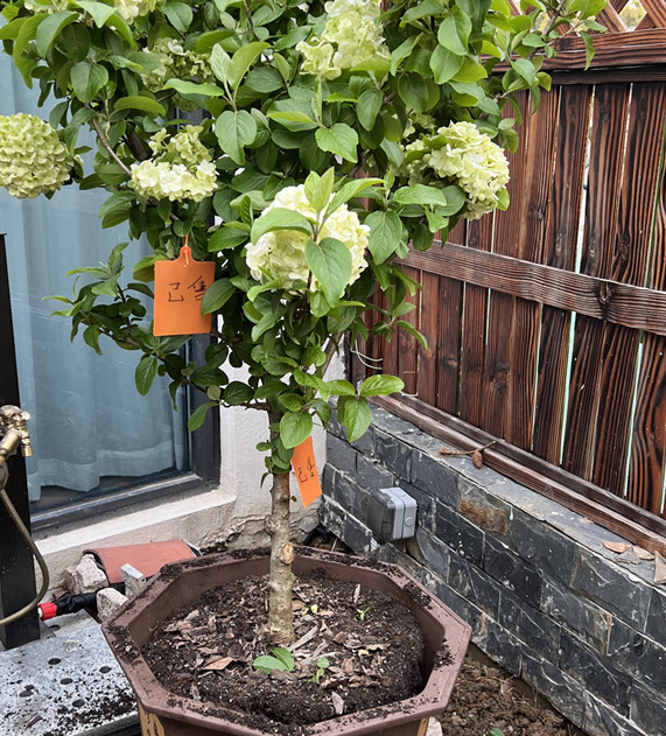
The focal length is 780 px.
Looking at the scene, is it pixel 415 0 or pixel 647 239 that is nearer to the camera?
pixel 415 0

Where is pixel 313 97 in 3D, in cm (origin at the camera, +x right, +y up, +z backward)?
(-3, 39, -109)

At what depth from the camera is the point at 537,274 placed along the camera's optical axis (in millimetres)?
2192

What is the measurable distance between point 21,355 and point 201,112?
96cm

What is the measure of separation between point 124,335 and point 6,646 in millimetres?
1194

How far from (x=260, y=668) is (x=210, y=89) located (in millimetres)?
1047

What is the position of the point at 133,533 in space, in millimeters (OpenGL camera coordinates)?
(-658, -543, -2574)

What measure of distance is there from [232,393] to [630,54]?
126 cm

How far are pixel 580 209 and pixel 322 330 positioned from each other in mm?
1170

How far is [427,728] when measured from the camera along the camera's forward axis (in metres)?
1.64

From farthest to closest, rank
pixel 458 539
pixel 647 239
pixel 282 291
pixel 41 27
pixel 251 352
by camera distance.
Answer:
pixel 458 539 → pixel 647 239 → pixel 251 352 → pixel 282 291 → pixel 41 27

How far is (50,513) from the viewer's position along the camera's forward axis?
2.50 metres

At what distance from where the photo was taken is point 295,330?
3.77 ft

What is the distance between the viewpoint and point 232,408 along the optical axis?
268 centimetres

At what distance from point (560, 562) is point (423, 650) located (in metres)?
0.62

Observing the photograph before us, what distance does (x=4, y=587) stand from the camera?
206cm

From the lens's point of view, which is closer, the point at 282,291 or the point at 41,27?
the point at 41,27

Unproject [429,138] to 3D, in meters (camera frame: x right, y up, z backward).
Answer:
(0.15, 0.35, -1.16)

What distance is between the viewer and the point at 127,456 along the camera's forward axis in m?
2.69

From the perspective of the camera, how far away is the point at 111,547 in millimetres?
2499

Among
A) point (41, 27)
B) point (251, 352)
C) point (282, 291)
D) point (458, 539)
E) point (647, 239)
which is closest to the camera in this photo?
point (41, 27)

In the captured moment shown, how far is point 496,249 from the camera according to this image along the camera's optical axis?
2327 mm

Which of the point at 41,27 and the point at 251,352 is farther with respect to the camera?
the point at 251,352
